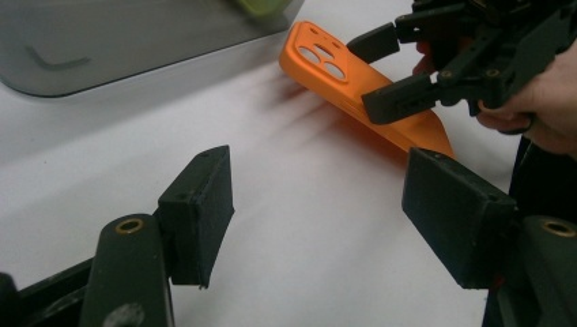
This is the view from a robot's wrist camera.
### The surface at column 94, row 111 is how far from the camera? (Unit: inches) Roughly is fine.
6 inches

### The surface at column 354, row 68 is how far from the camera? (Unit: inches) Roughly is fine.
9 inches

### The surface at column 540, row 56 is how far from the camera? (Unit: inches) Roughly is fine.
6 inches

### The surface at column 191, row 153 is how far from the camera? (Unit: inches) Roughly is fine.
7 inches

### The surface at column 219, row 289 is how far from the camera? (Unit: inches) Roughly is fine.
5 inches

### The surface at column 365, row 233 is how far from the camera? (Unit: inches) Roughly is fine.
8 inches

